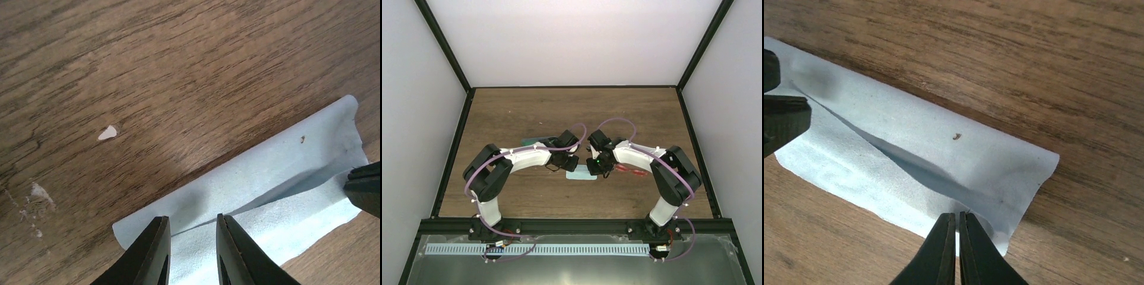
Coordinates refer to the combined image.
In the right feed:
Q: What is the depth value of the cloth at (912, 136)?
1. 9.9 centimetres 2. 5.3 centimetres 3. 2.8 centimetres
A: 1.
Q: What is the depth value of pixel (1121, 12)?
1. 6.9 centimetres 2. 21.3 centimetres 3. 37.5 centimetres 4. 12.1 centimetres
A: 1.
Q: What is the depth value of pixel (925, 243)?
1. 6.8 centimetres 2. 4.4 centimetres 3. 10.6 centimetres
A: 1.
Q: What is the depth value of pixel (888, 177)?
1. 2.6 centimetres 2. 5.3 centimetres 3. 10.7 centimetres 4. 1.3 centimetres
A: 3.
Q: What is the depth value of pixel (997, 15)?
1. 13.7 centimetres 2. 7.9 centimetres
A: 2.
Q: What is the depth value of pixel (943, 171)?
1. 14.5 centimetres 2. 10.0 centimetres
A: 2.
